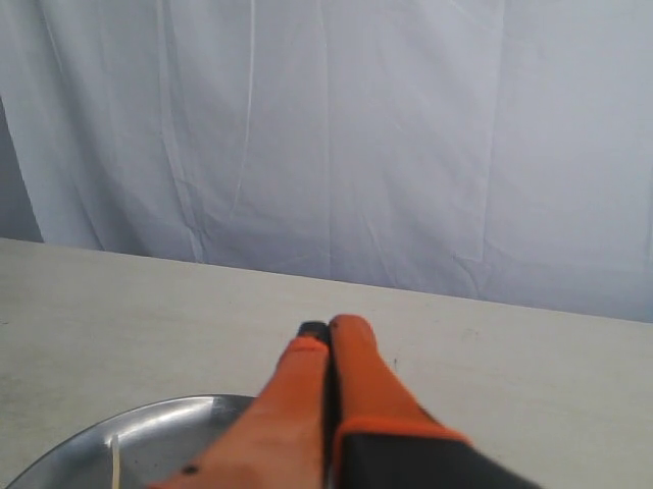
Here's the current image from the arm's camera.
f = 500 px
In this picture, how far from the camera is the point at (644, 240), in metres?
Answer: 0.68
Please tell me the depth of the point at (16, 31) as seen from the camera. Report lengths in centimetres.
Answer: 89
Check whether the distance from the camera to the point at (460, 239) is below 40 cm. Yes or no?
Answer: No.
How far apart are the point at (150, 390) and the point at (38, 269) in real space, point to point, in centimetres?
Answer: 36
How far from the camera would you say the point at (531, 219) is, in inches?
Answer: 28
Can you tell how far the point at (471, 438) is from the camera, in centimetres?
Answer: 42
